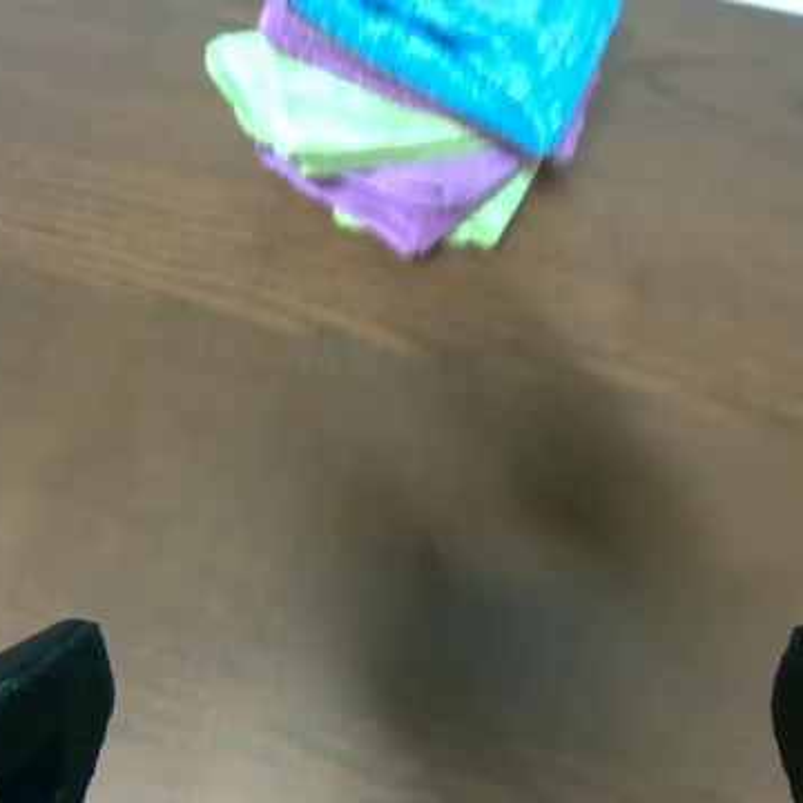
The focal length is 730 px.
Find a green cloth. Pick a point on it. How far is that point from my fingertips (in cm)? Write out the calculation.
Where the fingertips would meet: at (428, 659), depth: about 9.5 cm
Green cloth: at (329, 123), depth: about 32.0 cm
Forward = object depth - fingertip depth = 32.0 - 9.5 = 22.5 cm
Right of the fingertips: about -4.6 cm
Down from the fingertips: about -15.7 cm
Straight-line distance = sqrt(forward^2 + right^2 + down^2) = sqrt(22.5^2 + (-4.6)^2 + (-15.7)^2) = 27.8 cm
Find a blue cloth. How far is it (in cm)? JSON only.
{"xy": [498, 56], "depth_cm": 30.5}
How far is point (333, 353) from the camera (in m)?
0.340
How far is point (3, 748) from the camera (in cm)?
7.5
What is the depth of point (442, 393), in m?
0.335
